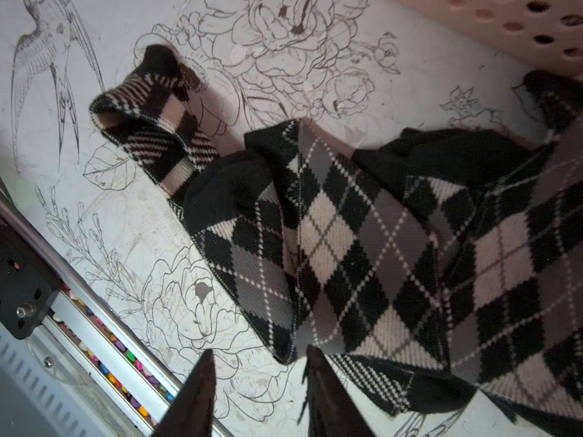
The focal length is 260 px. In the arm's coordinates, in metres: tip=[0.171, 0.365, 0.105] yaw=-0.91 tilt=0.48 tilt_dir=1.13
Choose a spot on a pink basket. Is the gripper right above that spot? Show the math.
Pink basket: pixel (545, 37)
Spot straight below the gripper: (281, 312)
Offset right in the image ≈ 0.127 m
Offset up in the image ≈ 0.132 m
Image right, in the arm's axes = (cos(yaw), sin(yaw)) = (cos(-0.91), sin(-0.91)) = (0.614, -0.790)
Image up, in the arm's axes = (-sin(yaw), cos(yaw)) = (0.790, 0.614)
Move = offset right × image right + offset up × image up = 0.127 × (0.614, -0.790) + 0.132 × (0.790, 0.614) = (0.182, -0.019) m
Goal = tip + move = (0.171, 0.365) + (0.182, -0.019) = (0.353, 0.346) m
Distance to move = √(0.182² + (-0.019)²) = 0.183 m
Lined up (within 0.02 m)? 0.183 ≥ 0.02, so no
